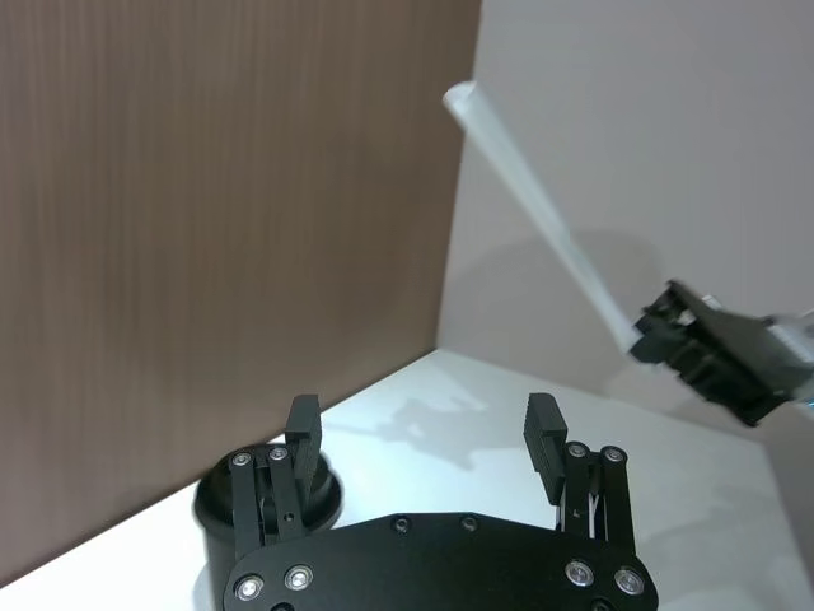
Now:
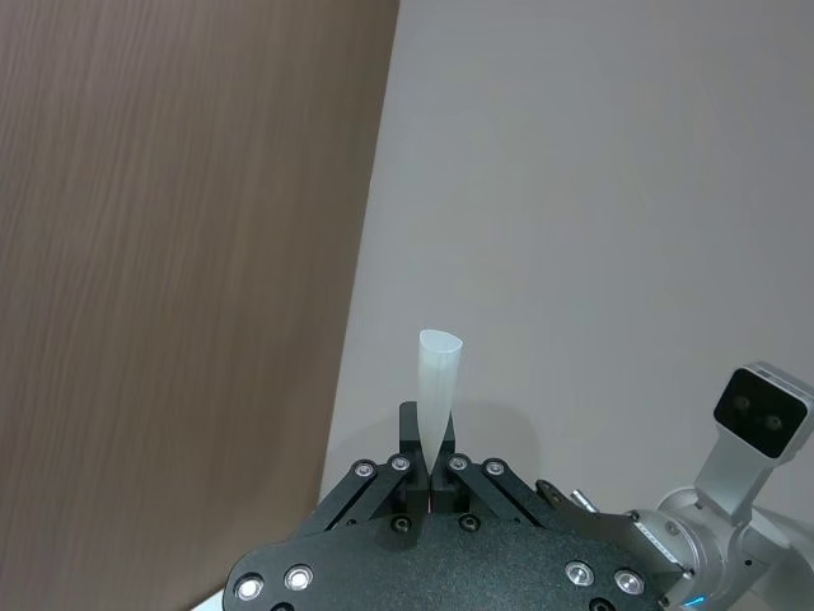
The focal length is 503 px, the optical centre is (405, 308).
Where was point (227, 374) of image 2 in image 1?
[353, 201]
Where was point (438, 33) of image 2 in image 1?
out of view
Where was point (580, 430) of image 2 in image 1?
[711, 257]
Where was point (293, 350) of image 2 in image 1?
[412, 179]
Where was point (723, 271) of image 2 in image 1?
out of view
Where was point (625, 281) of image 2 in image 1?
[793, 82]
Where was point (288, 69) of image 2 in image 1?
out of view
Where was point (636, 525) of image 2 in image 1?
[769, 329]
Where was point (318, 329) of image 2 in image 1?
[435, 157]
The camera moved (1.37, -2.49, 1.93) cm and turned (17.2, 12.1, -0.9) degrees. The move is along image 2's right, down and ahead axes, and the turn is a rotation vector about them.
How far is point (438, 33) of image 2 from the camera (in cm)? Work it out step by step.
In image 1: out of view, so can't triangulate
Depth by eye ≈ 78.7 cm
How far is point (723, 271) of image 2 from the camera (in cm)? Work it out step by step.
In image 1: out of view, so can't triangulate
Depth by eye ≈ 66.2 cm
